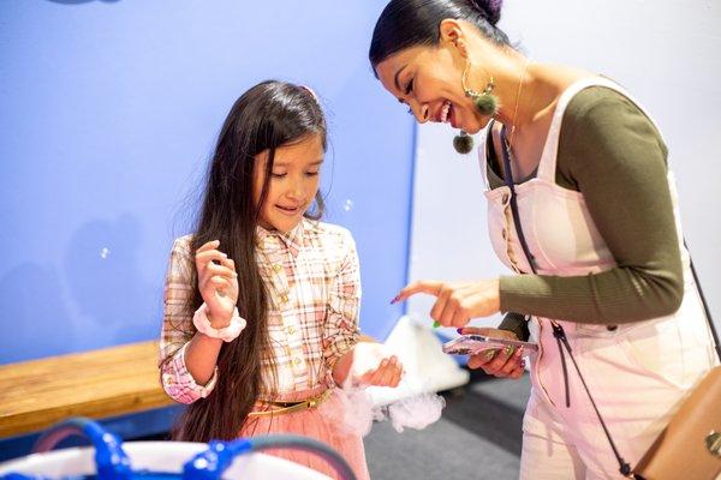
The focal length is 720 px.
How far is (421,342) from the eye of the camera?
363 cm

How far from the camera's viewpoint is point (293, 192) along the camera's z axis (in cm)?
141

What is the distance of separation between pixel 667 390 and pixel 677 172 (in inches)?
62.4

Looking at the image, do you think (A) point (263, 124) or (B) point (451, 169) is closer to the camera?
(A) point (263, 124)

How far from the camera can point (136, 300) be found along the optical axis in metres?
2.83

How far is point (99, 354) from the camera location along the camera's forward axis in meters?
2.70

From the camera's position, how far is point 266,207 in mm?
1439

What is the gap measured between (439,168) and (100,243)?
1638 millimetres

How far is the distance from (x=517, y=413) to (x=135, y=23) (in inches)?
93.1

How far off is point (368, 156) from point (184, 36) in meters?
1.04

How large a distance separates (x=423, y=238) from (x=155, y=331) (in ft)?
4.63

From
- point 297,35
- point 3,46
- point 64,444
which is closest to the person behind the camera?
point 64,444

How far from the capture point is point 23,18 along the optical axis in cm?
243

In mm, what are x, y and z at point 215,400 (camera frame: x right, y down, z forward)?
(-279, 309, 1388)

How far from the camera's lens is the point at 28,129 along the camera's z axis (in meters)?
2.49

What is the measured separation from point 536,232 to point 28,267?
202 centimetres

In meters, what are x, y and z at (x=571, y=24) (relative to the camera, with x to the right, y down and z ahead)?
(0.85, -0.87, 2.91)

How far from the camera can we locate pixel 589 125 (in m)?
1.09

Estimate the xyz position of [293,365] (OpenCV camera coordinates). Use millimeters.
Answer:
(-135, 254, 1456)

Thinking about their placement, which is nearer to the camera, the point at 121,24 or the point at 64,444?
the point at 64,444

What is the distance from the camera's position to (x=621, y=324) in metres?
1.20

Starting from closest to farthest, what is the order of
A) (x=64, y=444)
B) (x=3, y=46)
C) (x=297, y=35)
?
(x=64, y=444), (x=3, y=46), (x=297, y=35)

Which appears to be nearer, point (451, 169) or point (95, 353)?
point (95, 353)
